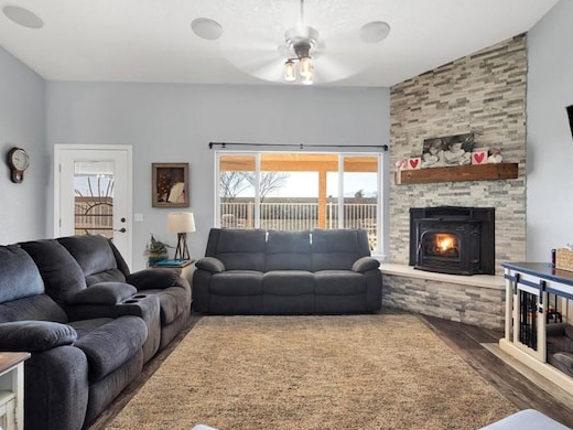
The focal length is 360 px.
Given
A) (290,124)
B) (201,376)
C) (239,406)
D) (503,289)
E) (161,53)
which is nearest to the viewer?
(239,406)

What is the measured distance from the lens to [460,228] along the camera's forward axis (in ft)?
13.9

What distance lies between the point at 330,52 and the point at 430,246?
8.83 feet

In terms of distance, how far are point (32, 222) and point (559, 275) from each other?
5.87m

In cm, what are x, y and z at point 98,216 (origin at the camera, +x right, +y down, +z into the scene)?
(-267, 3, 517)

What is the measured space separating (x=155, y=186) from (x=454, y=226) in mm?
4016

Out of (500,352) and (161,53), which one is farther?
(161,53)

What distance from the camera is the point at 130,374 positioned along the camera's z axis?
2.40 m

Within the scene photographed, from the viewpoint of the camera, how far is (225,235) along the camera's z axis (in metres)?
4.81

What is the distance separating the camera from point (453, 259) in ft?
13.9

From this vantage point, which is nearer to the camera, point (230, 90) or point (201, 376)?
point (201, 376)

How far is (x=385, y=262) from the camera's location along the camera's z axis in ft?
16.5

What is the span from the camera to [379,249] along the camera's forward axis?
205 inches

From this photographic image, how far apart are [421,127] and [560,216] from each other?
2022 mm

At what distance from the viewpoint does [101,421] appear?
2.04m

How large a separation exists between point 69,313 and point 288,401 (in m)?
1.71

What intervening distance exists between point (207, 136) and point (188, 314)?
2581mm

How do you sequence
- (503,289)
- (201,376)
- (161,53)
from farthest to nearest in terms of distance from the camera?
(161,53) → (503,289) → (201,376)

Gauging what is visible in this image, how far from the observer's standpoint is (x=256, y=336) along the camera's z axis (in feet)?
11.2

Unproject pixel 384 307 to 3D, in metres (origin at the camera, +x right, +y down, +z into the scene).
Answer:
(1.26, 1.19, 4.53)

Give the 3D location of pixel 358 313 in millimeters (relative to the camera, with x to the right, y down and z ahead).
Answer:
(872, 1187, 4244)

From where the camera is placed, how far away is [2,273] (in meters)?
2.26
